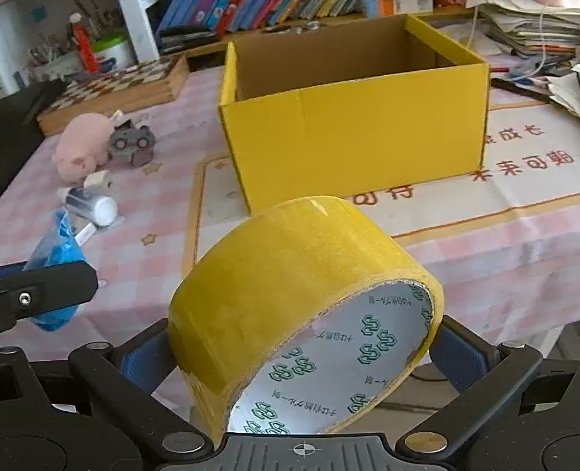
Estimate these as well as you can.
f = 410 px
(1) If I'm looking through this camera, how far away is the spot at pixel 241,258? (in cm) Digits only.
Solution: 10.6
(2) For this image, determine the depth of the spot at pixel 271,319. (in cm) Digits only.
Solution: 9.2
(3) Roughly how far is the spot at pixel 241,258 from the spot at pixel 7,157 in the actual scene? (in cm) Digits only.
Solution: 73.4
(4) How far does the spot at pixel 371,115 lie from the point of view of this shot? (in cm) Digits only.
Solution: 33.9
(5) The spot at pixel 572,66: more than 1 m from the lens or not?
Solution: no
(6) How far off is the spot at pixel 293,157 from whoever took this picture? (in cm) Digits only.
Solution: 36.2
